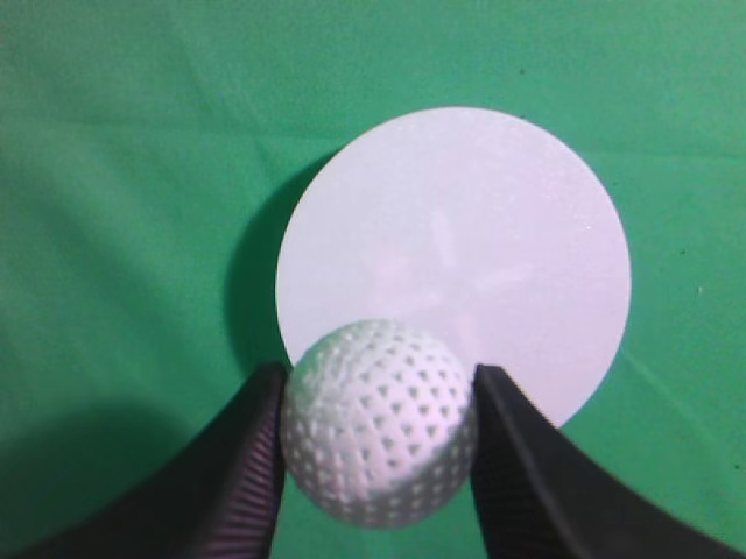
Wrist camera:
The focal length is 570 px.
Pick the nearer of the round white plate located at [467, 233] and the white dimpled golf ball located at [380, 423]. the white dimpled golf ball
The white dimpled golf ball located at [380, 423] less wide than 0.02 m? no
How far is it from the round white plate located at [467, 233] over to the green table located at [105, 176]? 0.13 m
